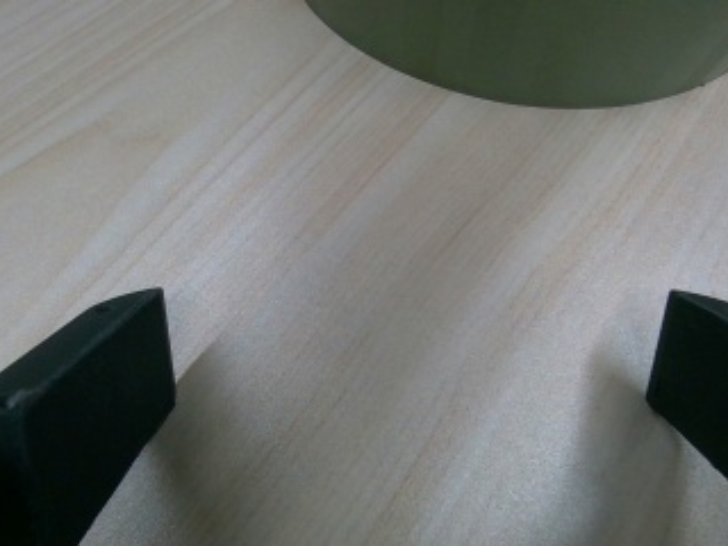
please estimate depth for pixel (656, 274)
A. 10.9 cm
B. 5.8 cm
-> A
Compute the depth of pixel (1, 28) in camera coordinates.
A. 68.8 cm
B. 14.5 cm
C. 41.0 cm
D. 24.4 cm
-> B
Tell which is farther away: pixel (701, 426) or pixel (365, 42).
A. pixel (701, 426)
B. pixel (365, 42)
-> B
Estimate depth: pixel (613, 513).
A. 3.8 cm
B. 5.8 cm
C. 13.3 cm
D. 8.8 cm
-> D
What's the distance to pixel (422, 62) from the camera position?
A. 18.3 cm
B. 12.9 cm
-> B
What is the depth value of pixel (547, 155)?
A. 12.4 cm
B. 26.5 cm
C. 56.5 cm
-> A
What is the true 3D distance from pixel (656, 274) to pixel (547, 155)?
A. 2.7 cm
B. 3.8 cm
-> B
